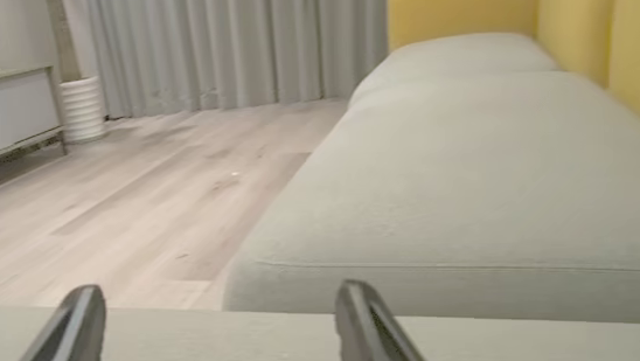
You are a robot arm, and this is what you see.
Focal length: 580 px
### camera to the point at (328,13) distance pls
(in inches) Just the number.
149.9

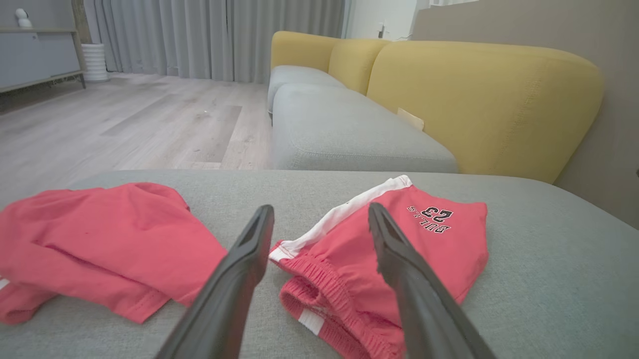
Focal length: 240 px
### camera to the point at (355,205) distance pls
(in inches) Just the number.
12.4

